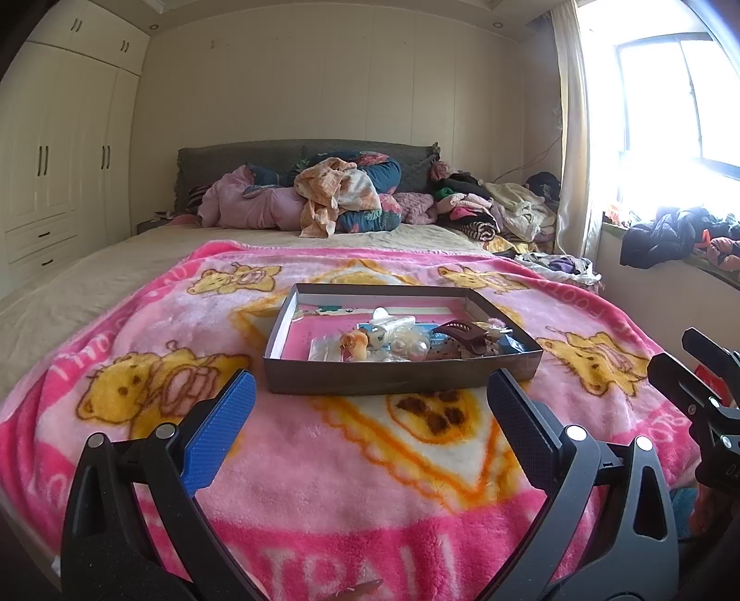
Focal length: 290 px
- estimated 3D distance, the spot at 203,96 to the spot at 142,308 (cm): 257
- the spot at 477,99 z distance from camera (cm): 208
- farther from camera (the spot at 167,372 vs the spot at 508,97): spot at 508,97
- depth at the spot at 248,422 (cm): 22
